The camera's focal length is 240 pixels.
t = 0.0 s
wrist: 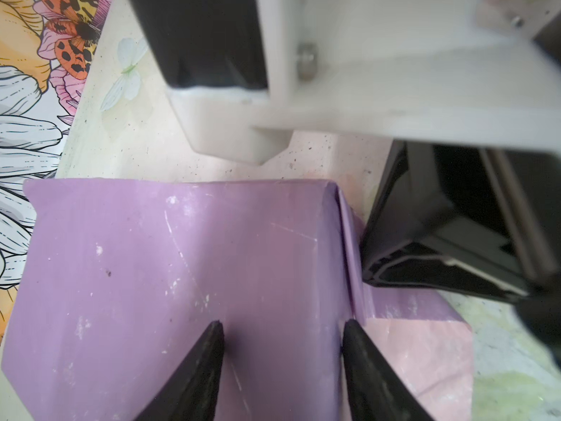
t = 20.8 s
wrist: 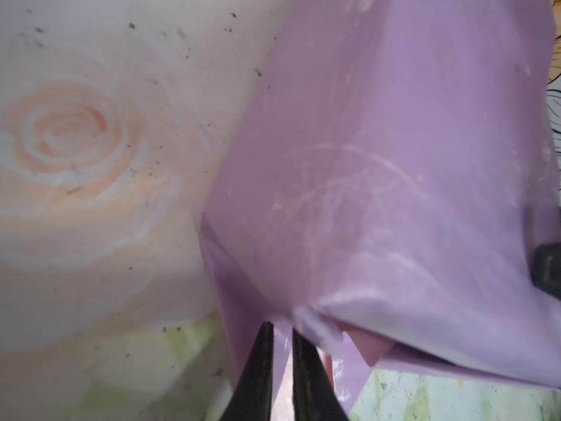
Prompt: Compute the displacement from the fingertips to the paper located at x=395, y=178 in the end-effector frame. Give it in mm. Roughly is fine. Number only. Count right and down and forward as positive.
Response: [27, -66, -8]

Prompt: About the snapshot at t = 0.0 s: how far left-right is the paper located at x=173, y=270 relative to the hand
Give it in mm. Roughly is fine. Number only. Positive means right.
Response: -50

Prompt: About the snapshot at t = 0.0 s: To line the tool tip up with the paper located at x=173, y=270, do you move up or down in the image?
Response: up

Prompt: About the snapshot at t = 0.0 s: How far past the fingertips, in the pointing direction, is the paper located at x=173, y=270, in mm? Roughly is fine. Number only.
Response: 25

